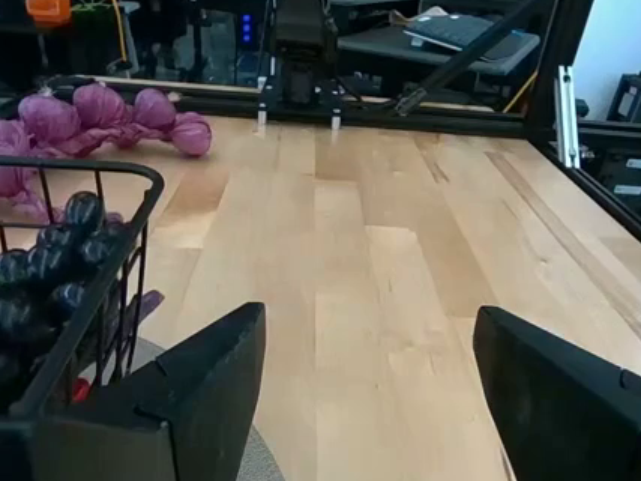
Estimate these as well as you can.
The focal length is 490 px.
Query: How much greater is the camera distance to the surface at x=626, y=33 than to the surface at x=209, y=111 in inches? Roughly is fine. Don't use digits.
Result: sixty-five inches
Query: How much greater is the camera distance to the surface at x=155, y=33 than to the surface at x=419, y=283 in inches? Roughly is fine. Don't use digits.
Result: seventy-one inches
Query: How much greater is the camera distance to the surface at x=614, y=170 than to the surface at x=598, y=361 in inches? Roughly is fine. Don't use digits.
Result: twenty-eight inches
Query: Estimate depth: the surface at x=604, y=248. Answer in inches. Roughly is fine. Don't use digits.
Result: eighteen inches
